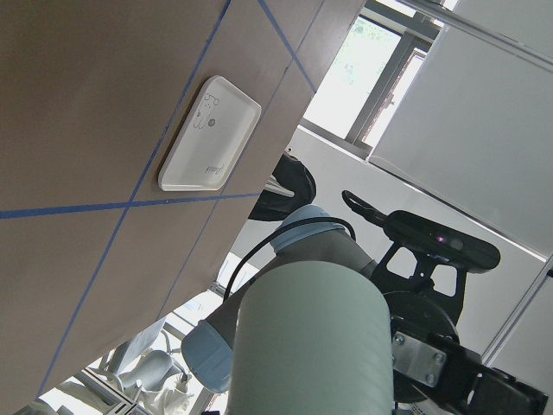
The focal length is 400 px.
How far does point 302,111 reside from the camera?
133.3 cm

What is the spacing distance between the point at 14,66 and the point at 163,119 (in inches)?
10.64

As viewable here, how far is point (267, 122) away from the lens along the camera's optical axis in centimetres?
106.3

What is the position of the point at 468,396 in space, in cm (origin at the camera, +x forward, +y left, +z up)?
(23.6, -11.4, -11.1)

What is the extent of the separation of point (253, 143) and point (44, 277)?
623mm

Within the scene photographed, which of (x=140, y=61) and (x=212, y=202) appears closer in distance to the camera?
(x=140, y=61)

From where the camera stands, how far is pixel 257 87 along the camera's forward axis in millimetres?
877

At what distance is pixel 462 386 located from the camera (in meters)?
0.238

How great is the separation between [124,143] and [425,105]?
2331mm

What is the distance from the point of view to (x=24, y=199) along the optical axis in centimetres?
44.9

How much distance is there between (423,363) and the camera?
25.1 cm

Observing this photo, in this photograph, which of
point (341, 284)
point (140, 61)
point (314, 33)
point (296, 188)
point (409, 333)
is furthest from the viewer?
point (296, 188)

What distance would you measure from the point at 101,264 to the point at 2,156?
1.083ft

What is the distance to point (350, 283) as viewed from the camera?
0.647 feet

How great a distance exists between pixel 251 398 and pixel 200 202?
0.800m

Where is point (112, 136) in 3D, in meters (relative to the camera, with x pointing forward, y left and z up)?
(0.529, 0.216, 0.096)

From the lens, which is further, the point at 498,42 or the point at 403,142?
the point at 403,142

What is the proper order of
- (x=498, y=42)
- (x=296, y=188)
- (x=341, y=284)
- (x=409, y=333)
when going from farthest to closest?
(x=296, y=188), (x=498, y=42), (x=409, y=333), (x=341, y=284)

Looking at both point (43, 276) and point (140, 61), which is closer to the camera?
point (140, 61)

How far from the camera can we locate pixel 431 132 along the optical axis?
2.518 metres

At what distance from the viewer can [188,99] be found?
650mm

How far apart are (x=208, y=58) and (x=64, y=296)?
44.1cm

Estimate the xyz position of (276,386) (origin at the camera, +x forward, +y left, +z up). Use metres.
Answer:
(0.160, 0.000, -0.071)
